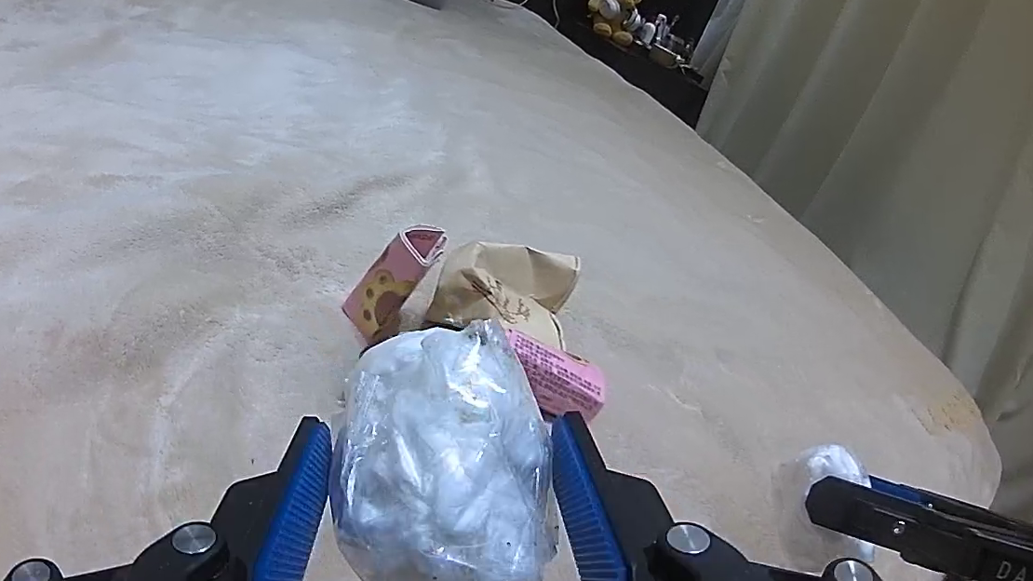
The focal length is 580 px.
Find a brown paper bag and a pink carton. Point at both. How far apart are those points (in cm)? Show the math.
Brown paper bag: pixel (512, 284), depth ≈ 33.0 cm
Pink carton: pixel (372, 304), depth ≈ 30.1 cm
Difference across the image ≈ 7.7 cm
Depth difference = 33.0 - 30.1 = 2.9 cm
Total distance = √(difference across the image² + depth difference²) = √(7.7² + 2.9²) = 8.2 cm
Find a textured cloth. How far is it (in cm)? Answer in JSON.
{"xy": [25, 288], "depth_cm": 22.2}
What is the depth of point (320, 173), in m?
0.396
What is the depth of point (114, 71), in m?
0.447
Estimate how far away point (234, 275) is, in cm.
29.5
